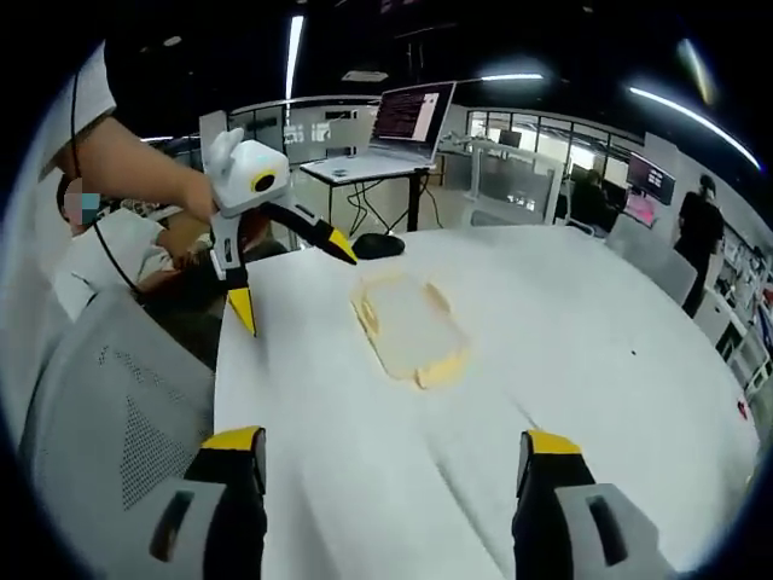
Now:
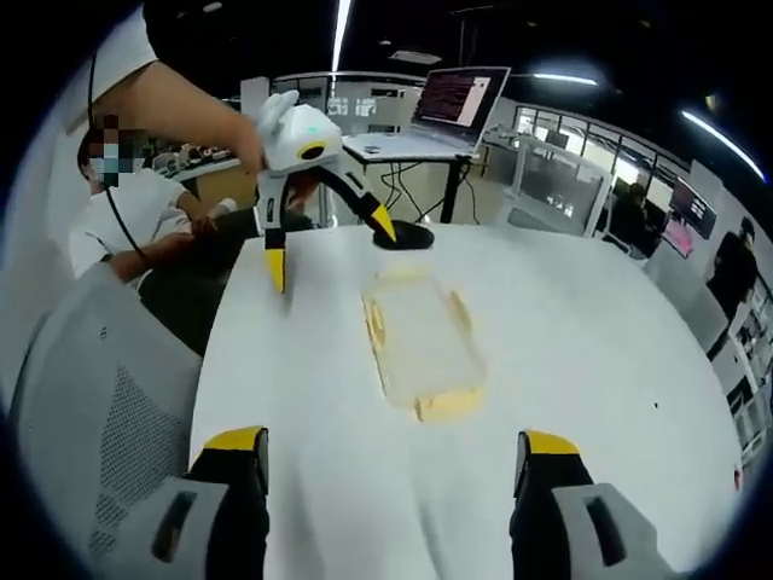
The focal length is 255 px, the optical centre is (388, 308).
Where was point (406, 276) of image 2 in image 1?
[386, 277]
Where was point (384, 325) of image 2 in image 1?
[376, 315]
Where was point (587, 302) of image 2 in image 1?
[552, 277]
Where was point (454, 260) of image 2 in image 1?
[426, 259]
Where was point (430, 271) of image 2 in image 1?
[406, 270]
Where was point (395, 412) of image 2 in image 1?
[398, 384]
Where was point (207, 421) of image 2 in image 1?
[228, 422]
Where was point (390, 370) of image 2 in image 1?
[387, 352]
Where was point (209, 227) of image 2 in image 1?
[191, 263]
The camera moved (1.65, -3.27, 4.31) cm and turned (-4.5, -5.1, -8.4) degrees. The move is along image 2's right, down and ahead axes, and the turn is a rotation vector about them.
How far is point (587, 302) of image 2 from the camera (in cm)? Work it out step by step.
Same point in image 1: (552, 277)
Lens distortion: too large to triangulate
Depth ≈ 36.1 cm
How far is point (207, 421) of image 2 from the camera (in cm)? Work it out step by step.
Same point in image 1: (228, 422)
Lens distortion: too large to triangulate
Depth ≈ 18.1 cm
